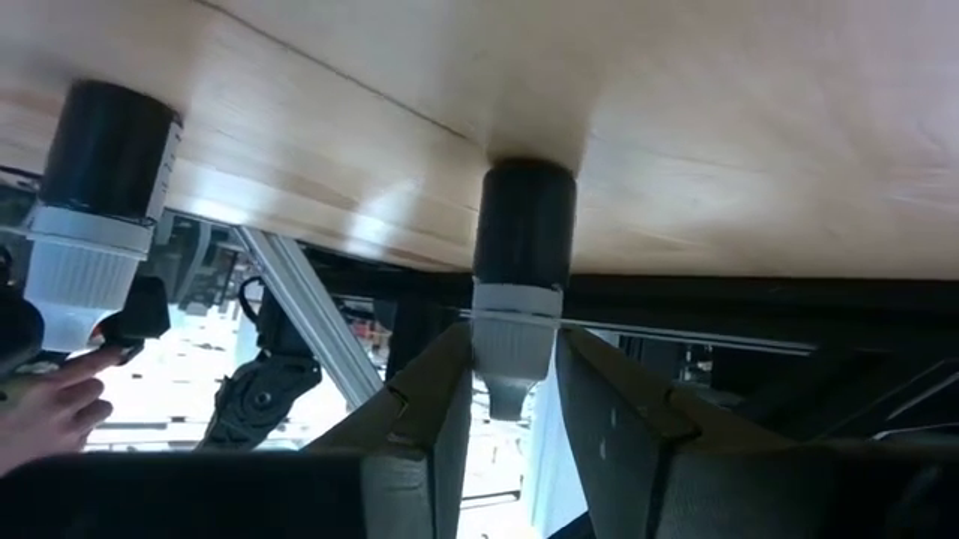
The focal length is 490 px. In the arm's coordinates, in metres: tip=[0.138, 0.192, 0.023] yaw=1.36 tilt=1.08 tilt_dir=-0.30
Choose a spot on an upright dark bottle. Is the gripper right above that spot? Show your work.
Upright dark bottle: at (523, 225)
Going straight down, the gripper lands at: (547, 198)
Gap right in the image ≈ -0.006 m
Gap up in the image ≈ 0.016 m (measured in the arm's xy plane; from this camera angle, the point appears below the landing spot)
Image right, in the arm's axes = (cos(yaw), sin(yaw)) = (cos(1.36), sin(1.36)) = (0.209, 0.978)
Image up, in the arm's axes = (-sin(yaw), cos(yaw)) = (-0.978, 0.209)
Move = gap right * image right + gap up * image up = -0.006 * (0.209, 0.978) + 0.016 * (-0.978, 0.209) = (-0.017, -0.003) m
Goal = tip + move = (0.138, 0.192) + (-0.017, -0.003) = (0.121, 0.189) m
Length of the move = sqrt((-0.017)^2 + (-0.003)^2) = 0.017 m
Lined up (within 0.02 m)? 0.017 < 0.02, so yes
